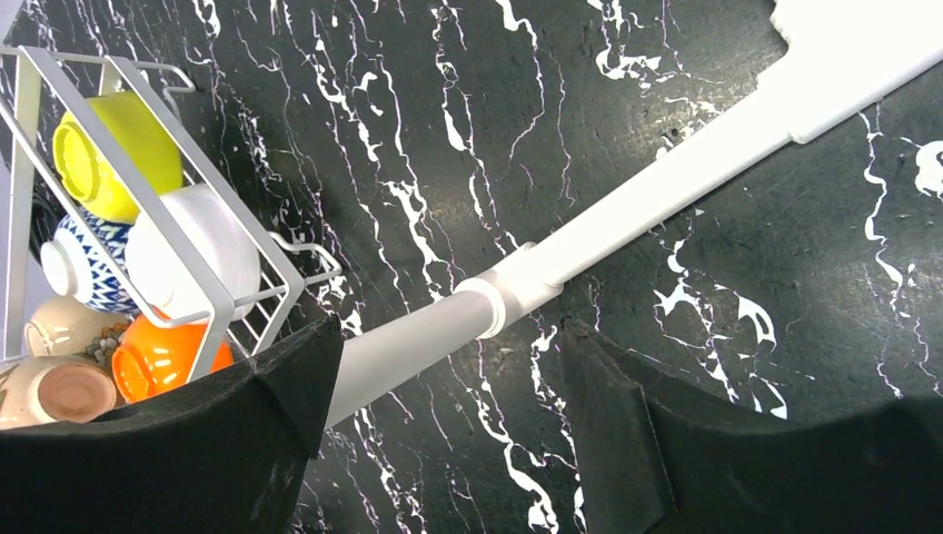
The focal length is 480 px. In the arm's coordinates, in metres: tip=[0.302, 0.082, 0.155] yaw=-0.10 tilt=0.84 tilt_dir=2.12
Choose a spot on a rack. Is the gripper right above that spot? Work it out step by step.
Rack: pixel (40, 63)
Going straight down, the gripper lands at: (583, 261)
Gap right in the picture ≈ -0.371 m
Gap up in the picture ≈ 0.116 m
Picture right, in the arm's axes = (cos(yaw), sin(yaw)) = (cos(-0.10), sin(-0.10)) = (0.995, -0.100)
Picture up, in the arm's axes = (-sin(yaw), cos(yaw)) = (0.100, 0.995)
Move = gap right × picture right + gap up × picture up = -0.371 × (0.995, -0.100) + 0.116 × (0.100, 0.995) = (-0.358, 0.153) m
New position = tip + move = (0.302, 0.082) + (-0.358, 0.153) = (-0.056, 0.235) m
Length of the move = √((-0.358)² + 0.153²) = 0.389 m
Lined up (within 0.02 m)? 0.389 ≥ 0.02, so no
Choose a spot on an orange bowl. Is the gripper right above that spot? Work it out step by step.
Orange bowl: pixel (155, 353)
Going straight down, the gripper lands at: (583, 261)
Gap right in the picture ≈ -0.324 m
Gap up in the picture ≈ -0.101 m
Picture right, in the arm's axes = (cos(yaw), sin(yaw)) = (cos(-0.10), sin(-0.10)) = (0.995, -0.100)
Picture up, in the arm's axes = (-sin(yaw), cos(yaw)) = (0.100, 0.995)
Move = gap right × picture right + gap up × picture up = -0.324 × (0.995, -0.100) + (-0.101) × (0.100, 0.995) = (-0.332, -0.068) m
New position = tip + move = (0.302, 0.082) + (-0.332, -0.068) = (-0.030, 0.014) m
Length of the move = √((-0.332)² + (-0.068)²) = 0.339 m
Lined up (within 0.02 m)? 0.339 ≥ 0.02, so no
